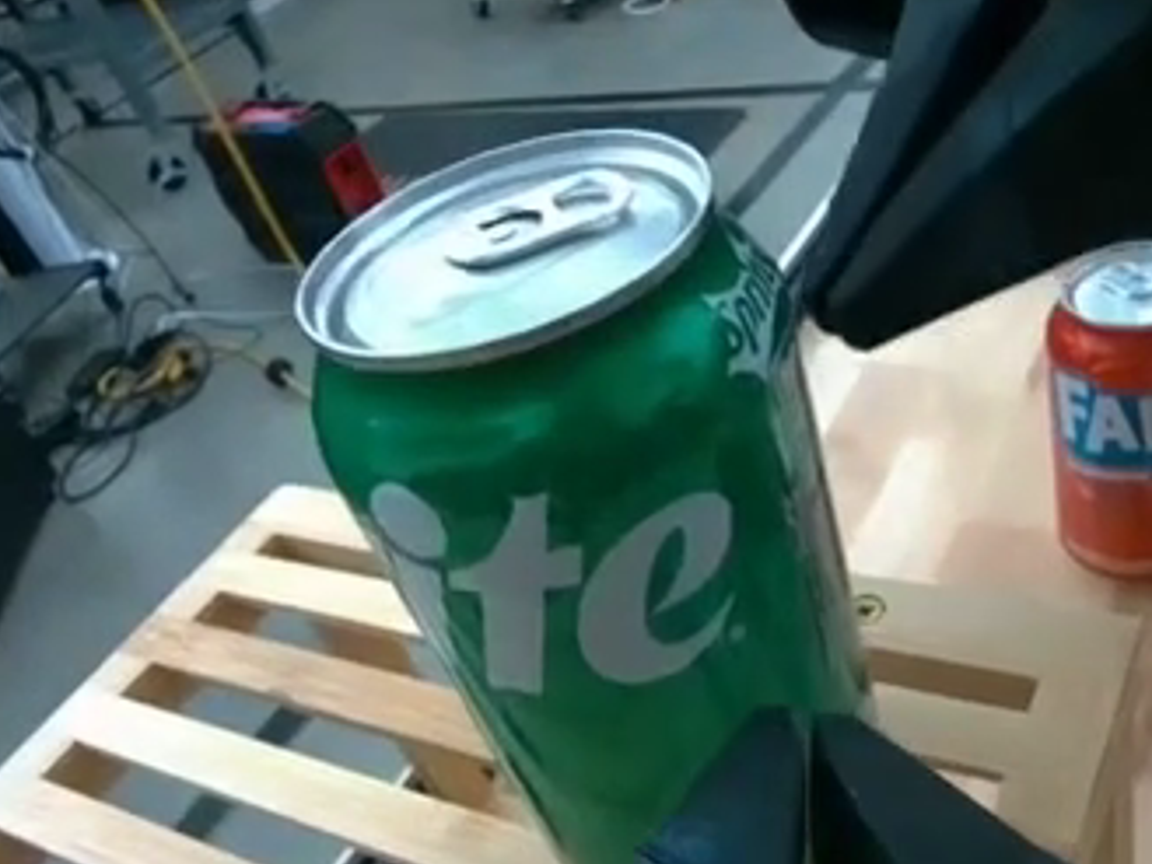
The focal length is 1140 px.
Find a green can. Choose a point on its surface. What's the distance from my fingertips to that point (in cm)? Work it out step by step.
Where the fingertips would meet: at (805, 758), depth ≈ 11.0 cm
Green can: at (568, 442), depth ≈ 12.7 cm
Forward = object depth - fingertip depth = 12.7 - 11.0 = 1.7 cm
Right of the fingertips ≈ -2.5 cm
Down from the fingertips ≈ -3.2 cm
Total distance = √(forward² + right² + down²) = √(1.7² + (-2.5)² + (-3.2)²) = 4.4 cm
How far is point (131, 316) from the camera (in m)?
3.04
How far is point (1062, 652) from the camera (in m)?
0.23
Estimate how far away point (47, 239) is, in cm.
305.1
